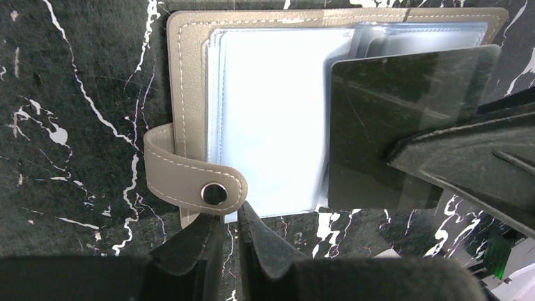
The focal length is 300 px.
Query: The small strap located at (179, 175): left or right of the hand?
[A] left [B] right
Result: [A] left
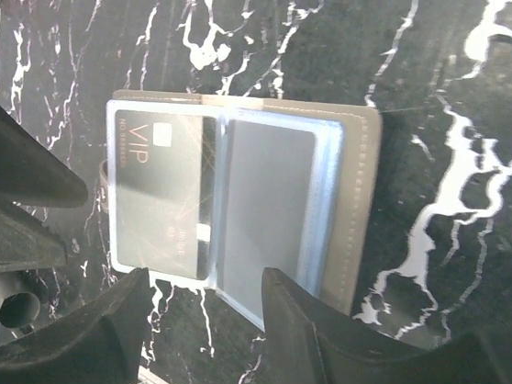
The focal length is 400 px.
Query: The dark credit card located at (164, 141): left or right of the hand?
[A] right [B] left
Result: [B] left
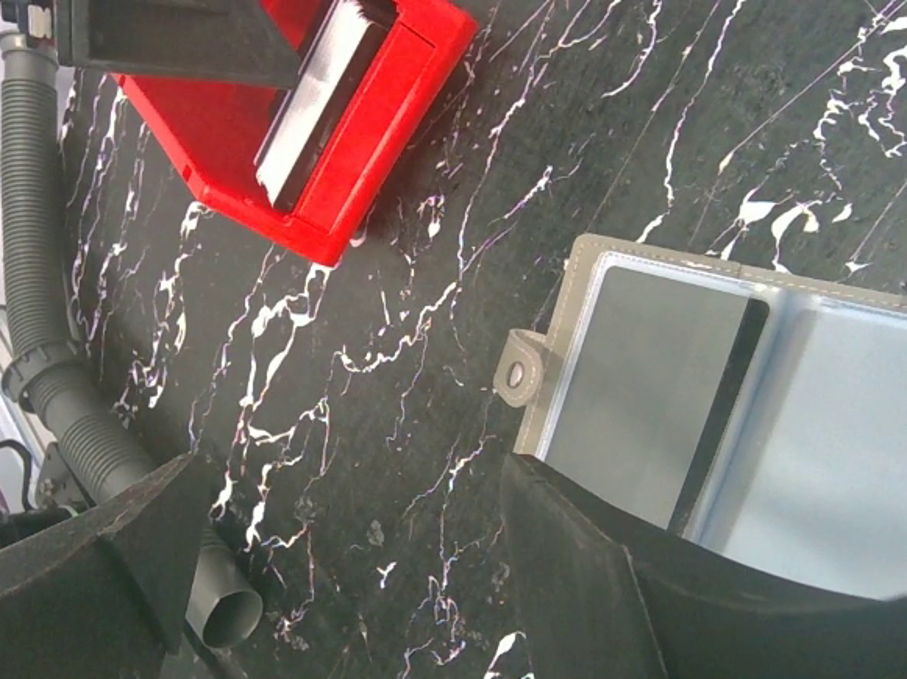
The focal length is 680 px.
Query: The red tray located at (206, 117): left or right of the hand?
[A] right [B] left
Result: [B] left
